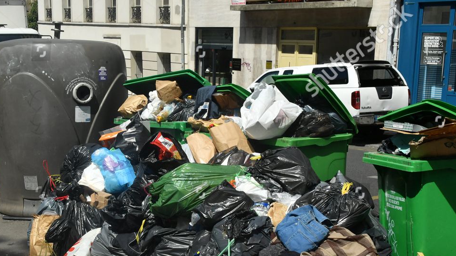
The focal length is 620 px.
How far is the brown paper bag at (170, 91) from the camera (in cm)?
748.0
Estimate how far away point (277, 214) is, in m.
5.078
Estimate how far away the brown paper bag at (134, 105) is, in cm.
772.7
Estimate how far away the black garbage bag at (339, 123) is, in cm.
639.1
